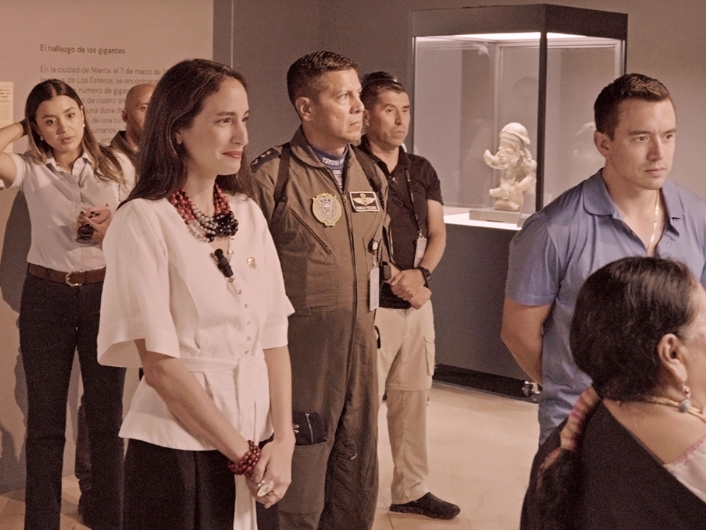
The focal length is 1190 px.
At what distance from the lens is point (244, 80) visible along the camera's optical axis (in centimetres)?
268

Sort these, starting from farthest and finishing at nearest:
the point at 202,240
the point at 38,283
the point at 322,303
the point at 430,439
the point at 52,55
the point at 430,439 → the point at 52,55 → the point at 38,283 → the point at 322,303 → the point at 202,240

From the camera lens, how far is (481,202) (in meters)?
6.92

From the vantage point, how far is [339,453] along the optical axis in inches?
128

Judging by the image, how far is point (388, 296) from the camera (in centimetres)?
448

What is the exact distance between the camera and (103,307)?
98.0 inches

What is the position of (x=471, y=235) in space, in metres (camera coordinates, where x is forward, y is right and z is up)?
(6.79, 0.67, 0.17)

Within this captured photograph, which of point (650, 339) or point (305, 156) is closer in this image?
point (650, 339)

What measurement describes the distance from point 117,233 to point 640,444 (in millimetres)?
1263

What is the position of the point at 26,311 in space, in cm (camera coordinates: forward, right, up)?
(408, -110, -16)

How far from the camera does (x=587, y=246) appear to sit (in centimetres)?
262

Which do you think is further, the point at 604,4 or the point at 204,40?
the point at 604,4

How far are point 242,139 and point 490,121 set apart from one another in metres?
4.37

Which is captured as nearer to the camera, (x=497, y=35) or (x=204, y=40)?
(x=204, y=40)

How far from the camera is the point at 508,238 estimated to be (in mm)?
6653

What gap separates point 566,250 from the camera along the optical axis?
2622mm

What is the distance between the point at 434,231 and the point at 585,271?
2323mm

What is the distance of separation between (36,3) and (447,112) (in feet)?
9.15

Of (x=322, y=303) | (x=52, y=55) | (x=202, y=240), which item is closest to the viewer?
(x=202, y=240)

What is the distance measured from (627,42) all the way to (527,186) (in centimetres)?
164

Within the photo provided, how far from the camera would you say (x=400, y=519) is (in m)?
4.65

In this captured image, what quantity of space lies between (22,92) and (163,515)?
273 cm

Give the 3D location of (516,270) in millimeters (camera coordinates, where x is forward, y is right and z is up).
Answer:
(2660, 365, -13)
